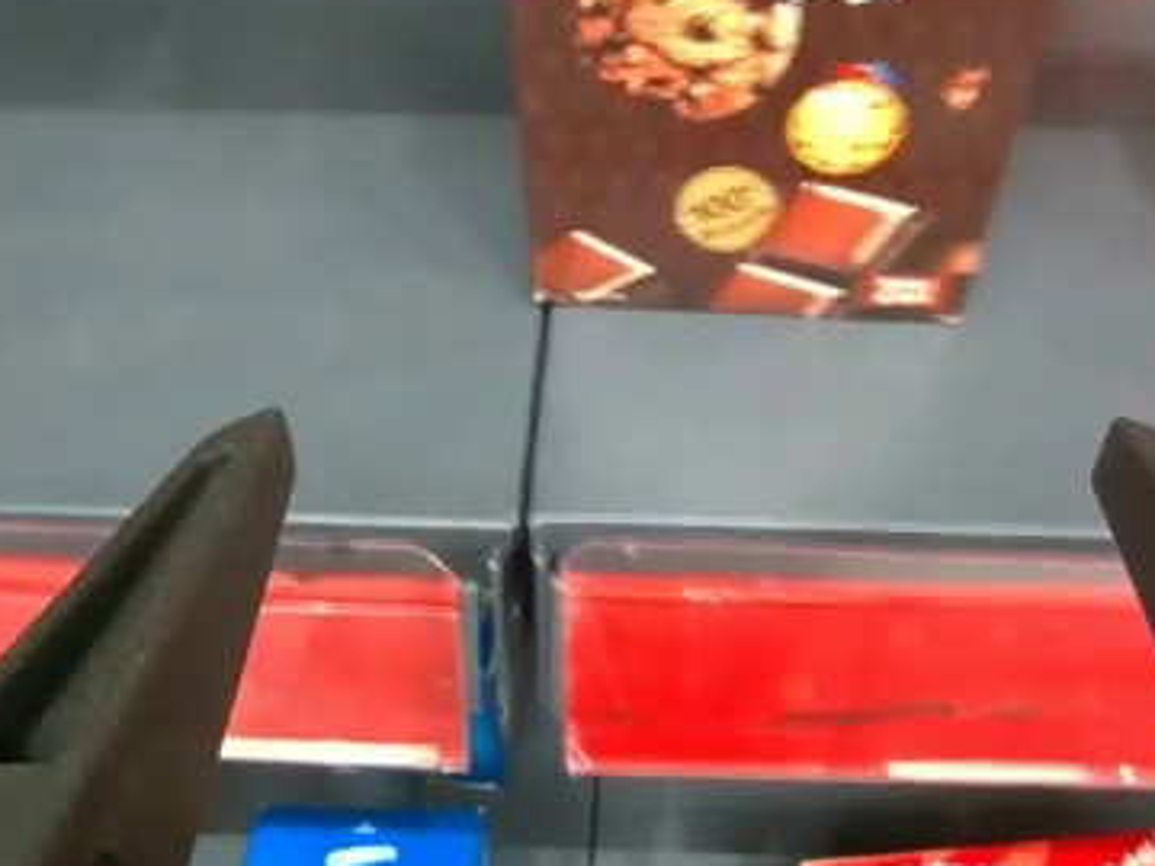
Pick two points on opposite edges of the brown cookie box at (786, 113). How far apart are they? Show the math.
Real size ≈ 9.3 cm
Endpoints: (521, 113), (1021, 113)
Apparent size = 1021 - 521 = 500 px
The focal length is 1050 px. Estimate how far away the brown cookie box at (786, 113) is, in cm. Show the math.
Distance = focal length · real size / apparent size = 1050 · 9.3 / 500 = 19.5 cm
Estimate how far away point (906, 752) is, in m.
0.203
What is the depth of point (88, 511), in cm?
19.9
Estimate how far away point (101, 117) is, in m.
0.279
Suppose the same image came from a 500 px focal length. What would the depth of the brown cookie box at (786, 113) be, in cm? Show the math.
Distance = focal length · real size / apparent size = 500 · 9.3 / 500 = 9.3 cm
